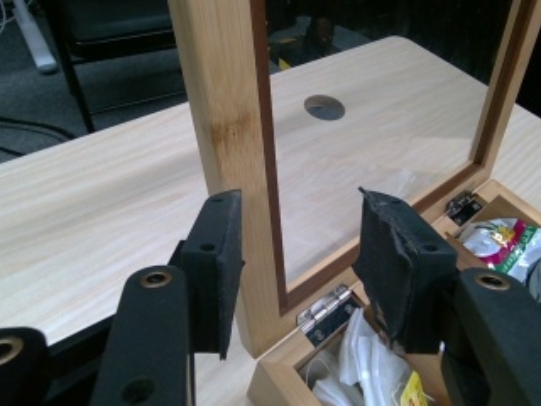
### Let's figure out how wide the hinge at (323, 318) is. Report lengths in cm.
1.9 cm.

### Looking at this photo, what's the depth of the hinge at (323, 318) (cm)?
19.6 cm.

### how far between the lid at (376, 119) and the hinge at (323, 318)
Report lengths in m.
0.106 m.

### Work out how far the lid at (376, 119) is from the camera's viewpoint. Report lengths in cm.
17.1 cm.

